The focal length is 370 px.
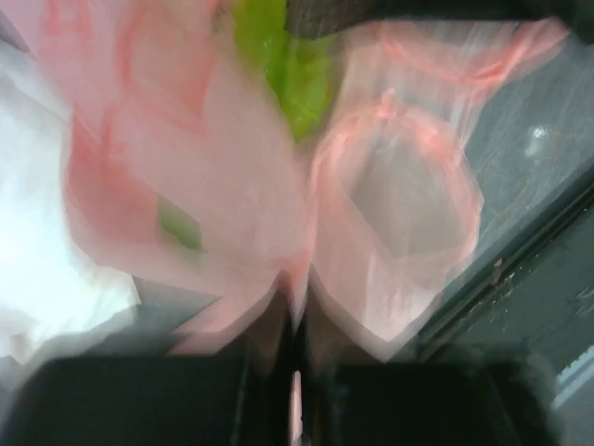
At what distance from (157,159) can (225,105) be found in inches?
2.55

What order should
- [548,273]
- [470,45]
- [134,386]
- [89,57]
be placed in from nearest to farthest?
[134,386]
[89,57]
[470,45]
[548,273]

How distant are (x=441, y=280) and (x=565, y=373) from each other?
163 millimetres

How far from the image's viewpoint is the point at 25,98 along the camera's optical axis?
24.0 cm

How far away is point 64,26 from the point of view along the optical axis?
251 millimetres

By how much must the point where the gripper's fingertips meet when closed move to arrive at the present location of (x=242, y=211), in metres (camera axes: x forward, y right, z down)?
(0.135, -0.045, -0.029)

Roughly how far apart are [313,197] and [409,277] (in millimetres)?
115

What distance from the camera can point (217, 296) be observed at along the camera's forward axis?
0.303 meters

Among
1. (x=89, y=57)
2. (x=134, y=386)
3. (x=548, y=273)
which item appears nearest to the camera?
(x=134, y=386)

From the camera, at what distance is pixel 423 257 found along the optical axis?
323mm

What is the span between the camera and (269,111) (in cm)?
27.6

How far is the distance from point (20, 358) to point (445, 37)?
0.411 m

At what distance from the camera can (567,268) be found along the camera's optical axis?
33.5cm

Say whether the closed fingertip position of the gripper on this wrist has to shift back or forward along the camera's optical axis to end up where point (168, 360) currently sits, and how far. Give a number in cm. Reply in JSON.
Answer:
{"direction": "back", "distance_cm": 11.7}

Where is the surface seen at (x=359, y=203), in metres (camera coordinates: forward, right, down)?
(0.304, 0.048, -0.018)

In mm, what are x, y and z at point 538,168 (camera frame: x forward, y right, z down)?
(318, 208, -49)

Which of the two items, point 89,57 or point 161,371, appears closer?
point 161,371

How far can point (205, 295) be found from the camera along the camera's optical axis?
302mm

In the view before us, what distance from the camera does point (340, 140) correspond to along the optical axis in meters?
0.290

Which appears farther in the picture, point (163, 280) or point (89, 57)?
point (163, 280)

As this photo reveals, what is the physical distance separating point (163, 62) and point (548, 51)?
0.311m

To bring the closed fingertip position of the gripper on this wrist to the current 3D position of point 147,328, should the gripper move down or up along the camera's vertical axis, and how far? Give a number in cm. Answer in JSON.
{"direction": "down", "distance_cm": 6.8}

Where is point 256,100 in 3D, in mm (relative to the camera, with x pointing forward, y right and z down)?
(273, -34, -93)

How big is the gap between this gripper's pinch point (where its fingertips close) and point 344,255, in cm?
16.5

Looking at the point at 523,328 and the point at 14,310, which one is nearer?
the point at 14,310

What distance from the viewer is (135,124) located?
0.263 m

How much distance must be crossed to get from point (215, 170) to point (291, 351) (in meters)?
0.228
